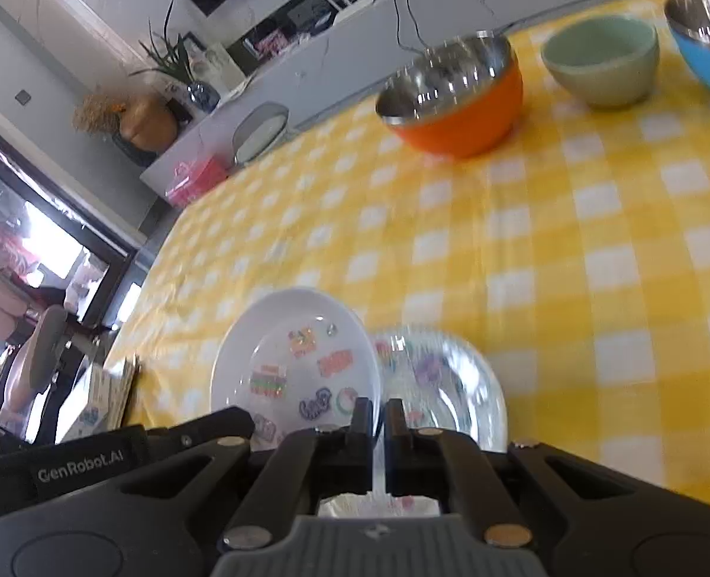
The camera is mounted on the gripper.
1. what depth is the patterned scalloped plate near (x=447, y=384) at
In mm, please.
232 millimeters
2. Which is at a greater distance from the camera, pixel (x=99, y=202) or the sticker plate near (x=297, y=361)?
pixel (x=99, y=202)
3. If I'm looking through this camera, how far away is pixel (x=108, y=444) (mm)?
123 millimeters
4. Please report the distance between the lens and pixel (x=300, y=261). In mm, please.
423 millimeters
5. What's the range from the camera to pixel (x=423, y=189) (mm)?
369 millimeters
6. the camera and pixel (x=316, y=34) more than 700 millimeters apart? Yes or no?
yes
